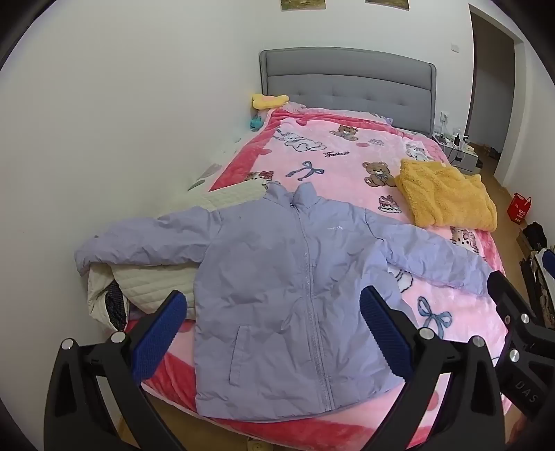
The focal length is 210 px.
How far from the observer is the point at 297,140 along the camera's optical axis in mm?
1184

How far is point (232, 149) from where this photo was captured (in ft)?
4.264

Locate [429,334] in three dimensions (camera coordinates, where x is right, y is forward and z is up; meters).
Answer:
(0.063, 0.064, -0.041)

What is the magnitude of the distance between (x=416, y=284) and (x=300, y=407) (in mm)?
436

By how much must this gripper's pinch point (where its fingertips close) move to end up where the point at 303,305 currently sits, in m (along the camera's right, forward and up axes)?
(0.065, 0.331, -0.123)

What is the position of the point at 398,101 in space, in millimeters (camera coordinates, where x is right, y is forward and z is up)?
(1006, 1284, 1082)

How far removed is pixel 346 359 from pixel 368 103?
1.774 m

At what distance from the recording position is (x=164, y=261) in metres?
0.469

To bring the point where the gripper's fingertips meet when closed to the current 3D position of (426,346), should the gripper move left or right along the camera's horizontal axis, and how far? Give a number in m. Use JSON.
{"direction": "right", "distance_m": 0.058}

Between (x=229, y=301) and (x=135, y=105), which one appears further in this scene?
(x=135, y=105)

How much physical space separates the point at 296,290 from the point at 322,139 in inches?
39.39

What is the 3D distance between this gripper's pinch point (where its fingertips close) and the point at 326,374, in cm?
34.7

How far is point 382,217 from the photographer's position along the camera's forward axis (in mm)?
658

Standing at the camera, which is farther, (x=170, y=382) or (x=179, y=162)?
(x=179, y=162)

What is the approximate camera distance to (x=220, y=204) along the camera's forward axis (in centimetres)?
73.7

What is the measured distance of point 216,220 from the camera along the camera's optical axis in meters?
0.580

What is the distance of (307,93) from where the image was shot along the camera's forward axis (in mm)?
1507

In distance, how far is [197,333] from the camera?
42.2 centimetres

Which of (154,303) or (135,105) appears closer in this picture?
(154,303)

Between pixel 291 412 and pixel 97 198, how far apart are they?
0.830 meters

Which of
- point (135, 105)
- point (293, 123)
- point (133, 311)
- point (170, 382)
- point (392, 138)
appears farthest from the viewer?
point (293, 123)

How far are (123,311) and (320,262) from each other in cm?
52.8

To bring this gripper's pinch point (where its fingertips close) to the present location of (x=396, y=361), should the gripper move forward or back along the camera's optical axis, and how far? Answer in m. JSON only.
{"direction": "back", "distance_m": 0.063}

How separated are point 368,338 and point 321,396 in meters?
0.156

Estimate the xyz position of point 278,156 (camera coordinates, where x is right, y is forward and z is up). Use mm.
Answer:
(22, 1052, 394)

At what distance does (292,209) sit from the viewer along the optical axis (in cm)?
67.8

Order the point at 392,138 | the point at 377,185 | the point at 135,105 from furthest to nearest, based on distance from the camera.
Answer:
the point at 392,138 → the point at 377,185 → the point at 135,105
